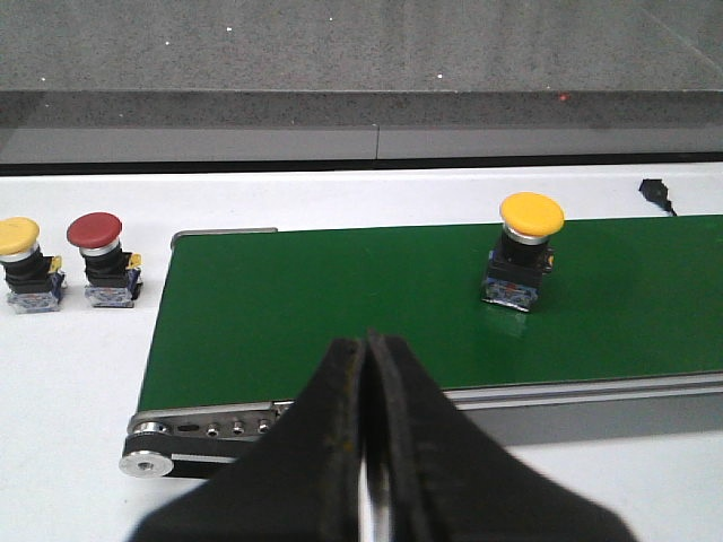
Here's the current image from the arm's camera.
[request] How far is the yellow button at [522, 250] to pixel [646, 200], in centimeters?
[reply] 31.3 centimeters
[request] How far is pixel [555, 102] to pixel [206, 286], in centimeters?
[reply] 39.7 centimeters
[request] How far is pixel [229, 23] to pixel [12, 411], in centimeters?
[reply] 47.7 centimeters
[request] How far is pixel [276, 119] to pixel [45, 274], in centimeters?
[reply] 25.4 centimeters
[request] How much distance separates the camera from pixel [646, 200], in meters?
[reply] 0.583 meters
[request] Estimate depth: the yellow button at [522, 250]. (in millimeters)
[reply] 345 millimeters
